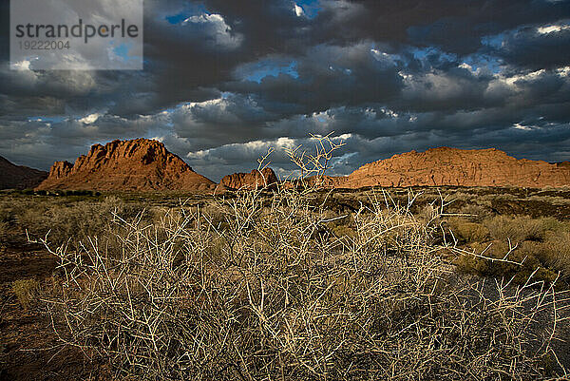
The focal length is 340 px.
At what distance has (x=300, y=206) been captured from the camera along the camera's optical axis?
2715mm

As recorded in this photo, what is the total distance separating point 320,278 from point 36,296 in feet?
18.6

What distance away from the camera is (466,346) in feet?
9.06

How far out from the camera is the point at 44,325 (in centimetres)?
498

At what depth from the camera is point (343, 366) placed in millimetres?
2283

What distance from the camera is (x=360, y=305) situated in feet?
8.46

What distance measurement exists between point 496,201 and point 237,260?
26.0 metres

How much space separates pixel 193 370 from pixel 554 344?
4766mm

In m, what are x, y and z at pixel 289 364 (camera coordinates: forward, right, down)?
(1.99, 0.03, 1.02)

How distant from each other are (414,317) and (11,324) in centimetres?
564

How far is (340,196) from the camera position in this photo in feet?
105

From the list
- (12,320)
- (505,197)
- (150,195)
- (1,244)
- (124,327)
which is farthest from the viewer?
(150,195)

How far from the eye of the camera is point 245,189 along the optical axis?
2.82 metres

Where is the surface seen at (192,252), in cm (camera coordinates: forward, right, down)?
(263, -72, 48)

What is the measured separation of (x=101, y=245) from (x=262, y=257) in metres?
8.45

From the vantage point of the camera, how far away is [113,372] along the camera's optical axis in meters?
3.29

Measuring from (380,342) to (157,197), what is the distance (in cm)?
4959

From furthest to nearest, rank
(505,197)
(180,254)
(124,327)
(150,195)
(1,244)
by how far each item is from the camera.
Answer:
(150,195), (505,197), (1,244), (180,254), (124,327)

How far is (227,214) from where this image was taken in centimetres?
273

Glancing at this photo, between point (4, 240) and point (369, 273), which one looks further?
point (4, 240)

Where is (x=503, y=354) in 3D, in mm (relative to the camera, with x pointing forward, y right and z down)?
(2840, 1828, 1378)

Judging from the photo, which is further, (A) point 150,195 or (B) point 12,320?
(A) point 150,195

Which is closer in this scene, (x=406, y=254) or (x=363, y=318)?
(x=363, y=318)
